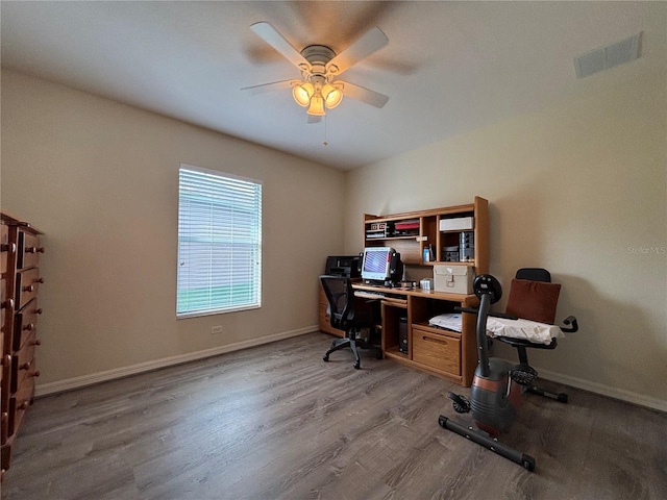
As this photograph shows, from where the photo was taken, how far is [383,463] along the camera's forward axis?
1.53m

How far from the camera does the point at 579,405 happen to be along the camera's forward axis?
2123 mm

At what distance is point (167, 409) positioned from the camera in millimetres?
2043

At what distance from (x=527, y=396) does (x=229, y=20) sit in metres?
3.58

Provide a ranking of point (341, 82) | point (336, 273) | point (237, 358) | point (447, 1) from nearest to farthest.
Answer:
point (447, 1)
point (341, 82)
point (237, 358)
point (336, 273)

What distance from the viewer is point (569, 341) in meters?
2.43

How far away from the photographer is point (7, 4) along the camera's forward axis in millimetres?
1555

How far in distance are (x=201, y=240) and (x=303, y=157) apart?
1898mm

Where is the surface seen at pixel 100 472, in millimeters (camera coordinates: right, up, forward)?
(-1252, -1196, 1451)

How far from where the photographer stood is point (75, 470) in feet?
4.79

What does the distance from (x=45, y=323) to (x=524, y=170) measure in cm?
457

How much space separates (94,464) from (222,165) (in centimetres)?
284

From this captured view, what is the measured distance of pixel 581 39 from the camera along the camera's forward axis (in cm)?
176

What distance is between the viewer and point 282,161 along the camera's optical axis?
385 centimetres

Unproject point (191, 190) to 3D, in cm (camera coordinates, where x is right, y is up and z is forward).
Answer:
(-161, 68, 306)

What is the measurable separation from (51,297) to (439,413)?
3.27m

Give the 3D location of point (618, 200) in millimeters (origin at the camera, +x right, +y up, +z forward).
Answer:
(2361, 410, 2236)

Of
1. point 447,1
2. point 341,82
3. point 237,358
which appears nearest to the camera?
point 447,1

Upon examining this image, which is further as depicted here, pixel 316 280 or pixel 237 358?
pixel 316 280

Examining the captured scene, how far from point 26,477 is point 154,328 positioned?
4.73 feet

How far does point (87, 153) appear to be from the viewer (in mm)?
2436

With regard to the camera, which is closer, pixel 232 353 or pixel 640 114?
pixel 640 114

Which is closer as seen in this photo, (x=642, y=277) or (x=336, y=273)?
(x=642, y=277)
